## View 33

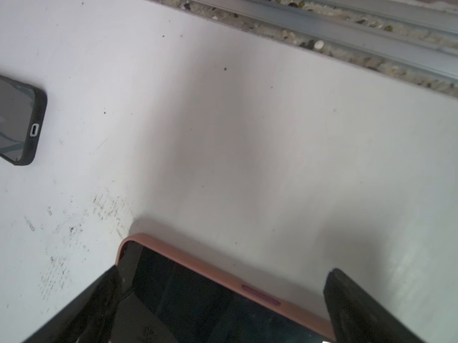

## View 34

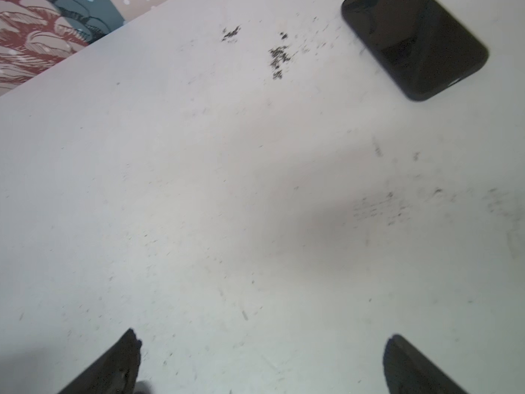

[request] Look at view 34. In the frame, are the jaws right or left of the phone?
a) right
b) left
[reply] b
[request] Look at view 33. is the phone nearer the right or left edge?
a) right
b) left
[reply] b
